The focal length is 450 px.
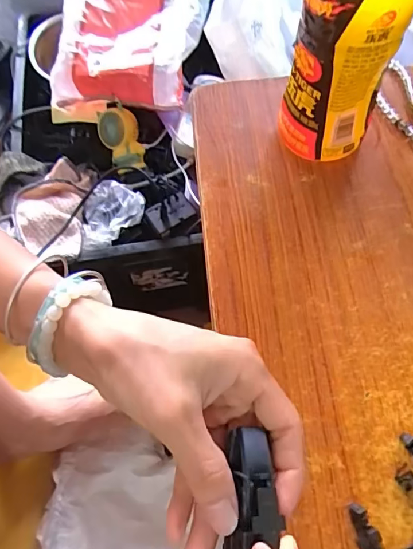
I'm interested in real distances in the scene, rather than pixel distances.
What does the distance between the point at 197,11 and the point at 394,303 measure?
621 mm

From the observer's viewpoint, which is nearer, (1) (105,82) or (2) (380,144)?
(2) (380,144)

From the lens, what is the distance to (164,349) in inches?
8.23

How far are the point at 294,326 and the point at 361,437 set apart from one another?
77 mm

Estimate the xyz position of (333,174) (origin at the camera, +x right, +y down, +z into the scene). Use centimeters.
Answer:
(10.2, -8.1, 36.0)

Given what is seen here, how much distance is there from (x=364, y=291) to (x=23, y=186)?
568 millimetres

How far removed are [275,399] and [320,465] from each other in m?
0.089

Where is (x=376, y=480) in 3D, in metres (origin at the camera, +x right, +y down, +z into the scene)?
(0.098, 0.119, 0.272)

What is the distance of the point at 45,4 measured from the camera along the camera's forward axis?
3.303ft

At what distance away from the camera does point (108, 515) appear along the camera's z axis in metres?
0.499

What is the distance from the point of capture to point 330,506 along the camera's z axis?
268 mm

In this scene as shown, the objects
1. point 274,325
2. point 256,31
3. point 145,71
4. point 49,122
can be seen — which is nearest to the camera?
point 274,325

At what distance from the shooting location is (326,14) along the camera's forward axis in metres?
0.252

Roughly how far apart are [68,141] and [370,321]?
685 millimetres

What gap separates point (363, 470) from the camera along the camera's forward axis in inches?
10.82

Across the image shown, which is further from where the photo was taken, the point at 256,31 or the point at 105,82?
the point at 105,82

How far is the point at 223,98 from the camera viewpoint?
0.395m

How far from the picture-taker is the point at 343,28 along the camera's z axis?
25.3cm

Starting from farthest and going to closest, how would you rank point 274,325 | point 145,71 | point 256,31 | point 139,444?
point 145,71 → point 139,444 → point 256,31 → point 274,325

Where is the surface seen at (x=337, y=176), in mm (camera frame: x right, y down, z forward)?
(105, -80, 360)

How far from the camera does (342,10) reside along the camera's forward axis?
24.5 cm

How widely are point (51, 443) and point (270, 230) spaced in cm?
29.5

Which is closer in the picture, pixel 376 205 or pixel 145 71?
pixel 376 205
